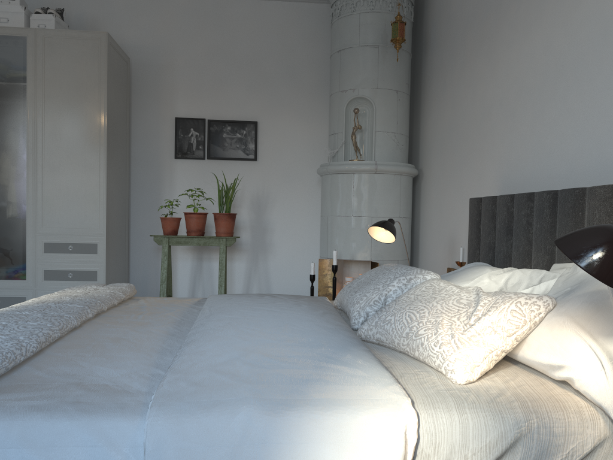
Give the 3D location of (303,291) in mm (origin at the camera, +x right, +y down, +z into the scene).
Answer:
(-23, 451, 4583)

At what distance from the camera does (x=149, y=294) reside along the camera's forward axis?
4476 mm

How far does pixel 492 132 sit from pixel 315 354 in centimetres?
201

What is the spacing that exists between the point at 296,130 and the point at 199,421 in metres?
3.71

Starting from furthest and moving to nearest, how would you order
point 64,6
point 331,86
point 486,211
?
1. point 64,6
2. point 331,86
3. point 486,211

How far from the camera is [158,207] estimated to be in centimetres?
446

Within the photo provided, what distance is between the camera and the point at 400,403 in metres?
1.11

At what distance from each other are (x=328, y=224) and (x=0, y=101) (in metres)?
4.68

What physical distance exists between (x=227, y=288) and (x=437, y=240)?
184 cm

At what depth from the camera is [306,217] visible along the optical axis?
4.56 m

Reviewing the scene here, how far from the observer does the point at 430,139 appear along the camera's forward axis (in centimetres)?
391

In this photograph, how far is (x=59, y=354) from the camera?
1.39 metres

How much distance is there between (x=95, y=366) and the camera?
1.30 metres

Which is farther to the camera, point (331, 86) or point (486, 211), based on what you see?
point (331, 86)

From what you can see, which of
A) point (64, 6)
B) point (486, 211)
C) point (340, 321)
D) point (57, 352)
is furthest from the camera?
point (64, 6)

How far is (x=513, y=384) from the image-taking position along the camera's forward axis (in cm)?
130

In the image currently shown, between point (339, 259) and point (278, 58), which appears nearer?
point (339, 259)

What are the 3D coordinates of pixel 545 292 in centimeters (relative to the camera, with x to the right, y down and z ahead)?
(79, 18, 176)

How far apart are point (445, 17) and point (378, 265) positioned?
1.77m

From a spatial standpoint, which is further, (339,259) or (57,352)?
(339,259)

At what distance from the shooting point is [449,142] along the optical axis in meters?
3.52

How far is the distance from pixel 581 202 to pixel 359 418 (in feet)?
3.85

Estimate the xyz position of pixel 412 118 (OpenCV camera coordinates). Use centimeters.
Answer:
(88, -101, 442)
